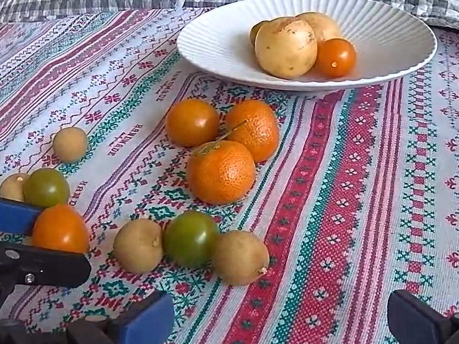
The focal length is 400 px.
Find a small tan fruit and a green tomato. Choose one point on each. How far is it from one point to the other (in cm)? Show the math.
Small tan fruit: at (139, 250), depth: about 17.9 cm
Green tomato: at (192, 233), depth: about 18.2 cm
Gap across the image: about 2.7 cm
Depth gap = 18.2 - 17.9 = 0.3 cm
Distance = sqrt(gap across the image^2 + depth gap^2) = sqrt(2.7^2 + 0.3^2) = 2.7 cm
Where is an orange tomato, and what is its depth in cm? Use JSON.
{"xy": [59, 228], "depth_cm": 18.1}
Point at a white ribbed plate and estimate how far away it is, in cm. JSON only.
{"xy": [394, 45], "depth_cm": 31.0}
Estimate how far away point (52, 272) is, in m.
0.16
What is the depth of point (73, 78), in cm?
34.1
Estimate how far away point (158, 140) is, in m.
0.27
